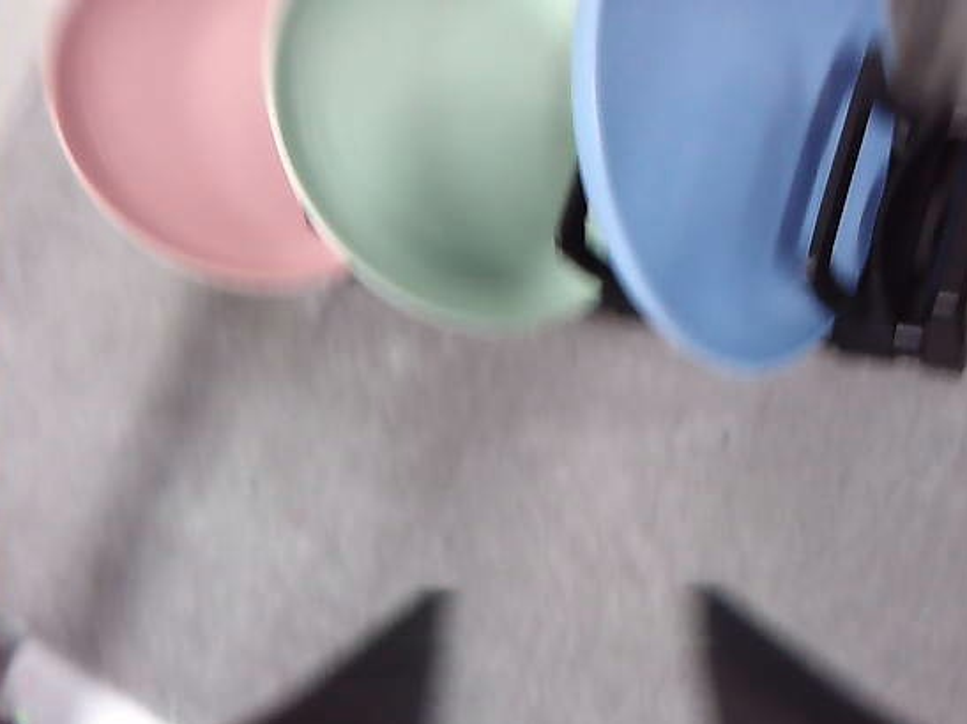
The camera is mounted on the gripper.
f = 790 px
- wrist view, how much up or down to line the jaws with the blue plate @ (720, 170)?
1. 51 millimetres up
2. 51 millimetres down
- 1. 51 millimetres up
- The pink plate @ (156, 150) is the target. How far do I shift sideways and vertically to align?
1. 229 millimetres to the left, 51 millimetres up
2. 229 millimetres to the right, 51 millimetres down
3. 229 millimetres to the right, 51 millimetres up
4. 229 millimetres to the left, 51 millimetres down
- 1. 229 millimetres to the left, 51 millimetres up
- Please say distance from gripper finger tip until the green plate @ (426, 159).
1. 307 millimetres
2. 182 millimetres
3. 108 millimetres
- 1. 307 millimetres
- how much further forward from the jaw tips to the pink plate @ (156, 150)
1. 264 millimetres
2. 519 millimetres
3. 370 millimetres
4. 727 millimetres
- 3. 370 millimetres
- My fingers vs the blue plate @ (720, 170): how far apart, left to right?
1. 59 millimetres to the left
2. 59 millimetres to the right
- 2. 59 millimetres to the right
- how far do I still have to push forward to be even with the blue plate @ (720, 170)
1. 376 millimetres
2. 220 millimetres
- 2. 220 millimetres
